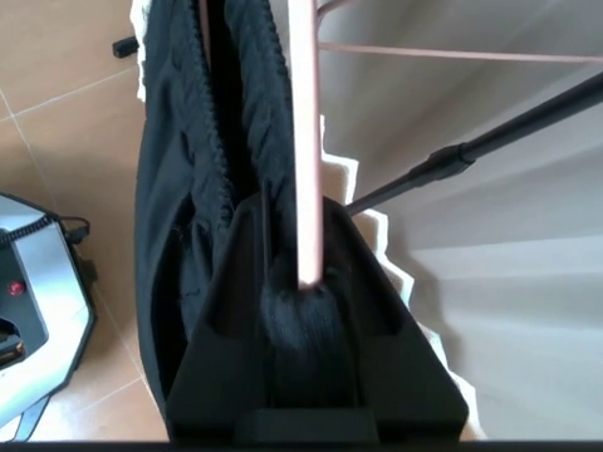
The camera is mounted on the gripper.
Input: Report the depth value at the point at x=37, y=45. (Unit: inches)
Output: 41.7in, roughly.
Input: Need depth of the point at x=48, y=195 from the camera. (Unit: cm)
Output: 102.6cm from the camera.
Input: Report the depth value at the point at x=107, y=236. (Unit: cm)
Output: 105.7cm or so.
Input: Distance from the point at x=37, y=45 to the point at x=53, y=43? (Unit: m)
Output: It's about 0.044m.
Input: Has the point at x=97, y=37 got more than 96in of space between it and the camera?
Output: No.
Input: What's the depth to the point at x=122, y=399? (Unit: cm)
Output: 101.9cm from the camera.
